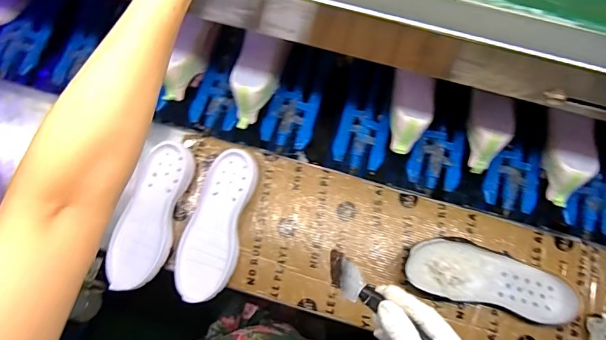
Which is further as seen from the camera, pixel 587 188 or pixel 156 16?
pixel 587 188

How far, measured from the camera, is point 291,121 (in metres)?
0.772

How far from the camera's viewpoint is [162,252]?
654 mm

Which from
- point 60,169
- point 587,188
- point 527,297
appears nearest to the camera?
point 60,169

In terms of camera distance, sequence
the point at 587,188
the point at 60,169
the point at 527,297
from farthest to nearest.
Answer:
the point at 587,188 → the point at 527,297 → the point at 60,169

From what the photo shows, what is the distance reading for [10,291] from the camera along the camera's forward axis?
0.835ft

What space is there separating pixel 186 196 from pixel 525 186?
23.19 inches

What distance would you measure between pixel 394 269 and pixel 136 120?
1.576ft

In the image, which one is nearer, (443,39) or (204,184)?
(204,184)

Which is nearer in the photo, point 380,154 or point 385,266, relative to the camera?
point 385,266

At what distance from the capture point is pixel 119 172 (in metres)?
0.335

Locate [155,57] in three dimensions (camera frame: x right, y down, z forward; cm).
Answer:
(-11.7, -8.9, 33.3)

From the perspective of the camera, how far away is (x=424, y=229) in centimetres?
69.5

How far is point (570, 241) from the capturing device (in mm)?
683

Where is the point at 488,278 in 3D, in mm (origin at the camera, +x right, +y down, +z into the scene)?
(287, 169, 652)

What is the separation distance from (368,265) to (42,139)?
507 mm

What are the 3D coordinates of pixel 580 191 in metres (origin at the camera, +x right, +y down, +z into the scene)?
(0.490, 0.039, 0.744)

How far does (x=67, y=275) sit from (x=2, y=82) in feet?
2.114

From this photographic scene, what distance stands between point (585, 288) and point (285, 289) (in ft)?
1.541

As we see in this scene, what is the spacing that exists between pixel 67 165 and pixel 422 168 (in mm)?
602

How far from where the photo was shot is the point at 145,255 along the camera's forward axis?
644 mm

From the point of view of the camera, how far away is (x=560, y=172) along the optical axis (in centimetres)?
68.1

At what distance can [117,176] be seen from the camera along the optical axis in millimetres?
334
